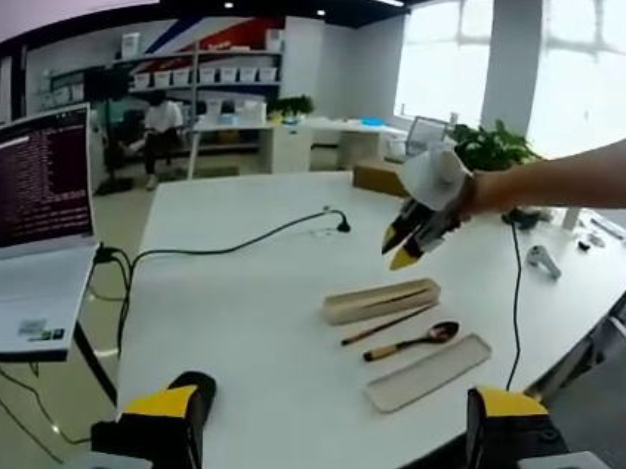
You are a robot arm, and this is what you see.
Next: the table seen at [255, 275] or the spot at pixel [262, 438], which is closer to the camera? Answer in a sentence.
The spot at pixel [262, 438] is closest.
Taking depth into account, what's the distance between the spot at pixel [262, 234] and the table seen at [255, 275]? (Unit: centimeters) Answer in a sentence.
I get 18.6 cm.
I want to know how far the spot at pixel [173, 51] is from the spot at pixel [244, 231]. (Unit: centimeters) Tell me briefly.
Roughly 468.6 cm in a straight line.
